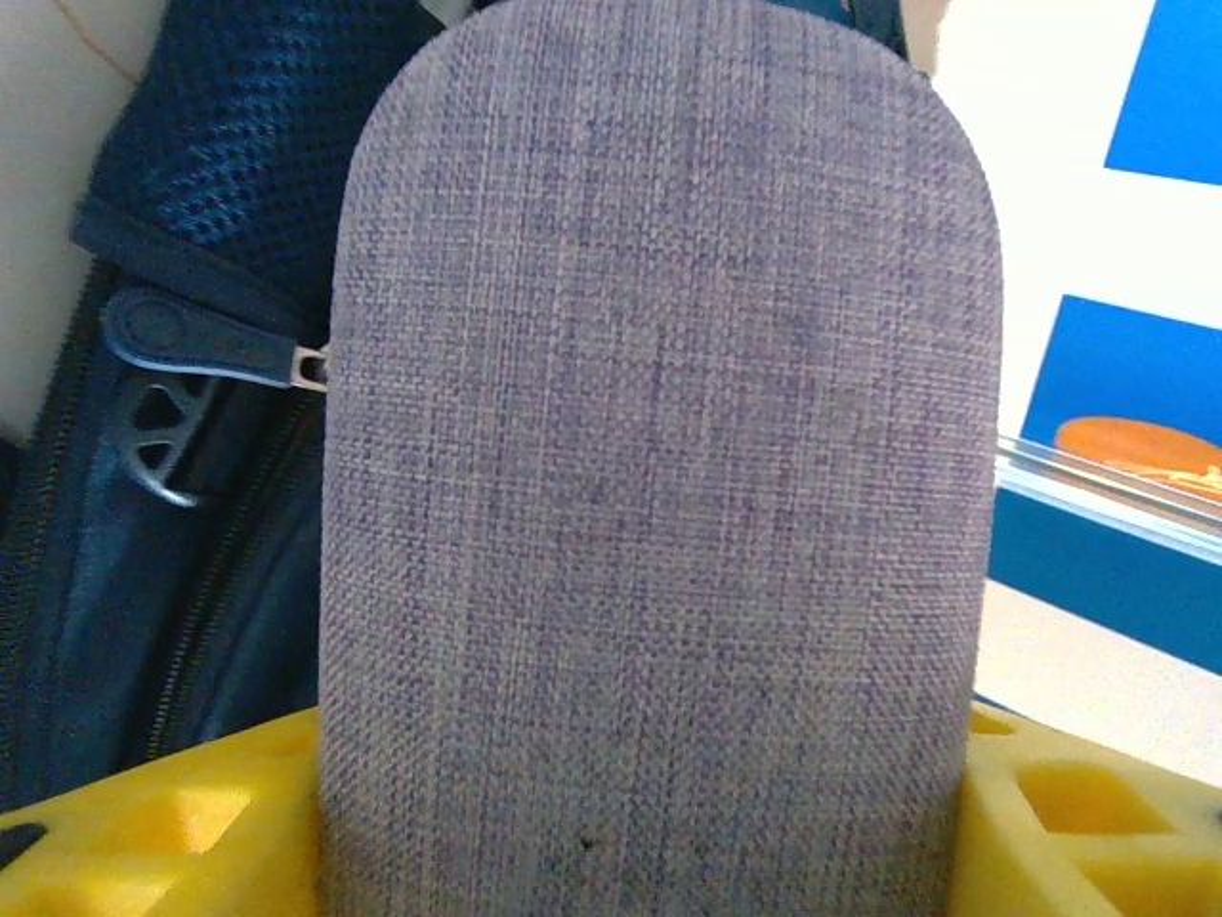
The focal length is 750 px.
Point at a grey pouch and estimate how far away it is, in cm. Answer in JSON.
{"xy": [669, 314], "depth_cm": 6.2}
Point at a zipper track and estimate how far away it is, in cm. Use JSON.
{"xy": [239, 543], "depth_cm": 14.9}
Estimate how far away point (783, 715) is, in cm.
6.3
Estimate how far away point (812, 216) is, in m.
0.063
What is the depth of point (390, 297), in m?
0.064
